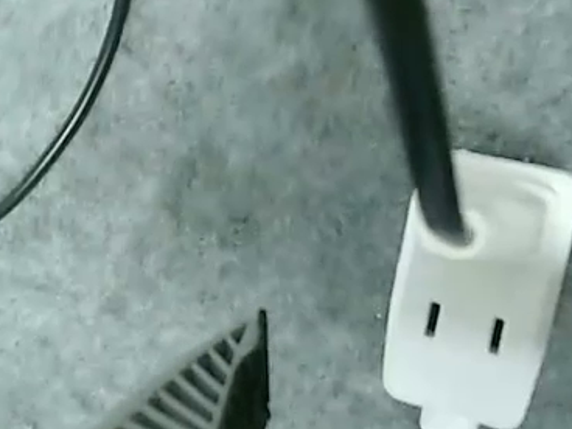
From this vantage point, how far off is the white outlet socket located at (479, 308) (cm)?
About 14.1 centimetres.
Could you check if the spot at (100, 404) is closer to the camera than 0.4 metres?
Yes.
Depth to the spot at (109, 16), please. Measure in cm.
About 17.7 centimetres.
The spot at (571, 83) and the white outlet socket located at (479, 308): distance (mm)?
About 50 millimetres.
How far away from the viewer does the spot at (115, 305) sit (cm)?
About 19.0 centimetres.
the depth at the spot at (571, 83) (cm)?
About 13.9 centimetres.
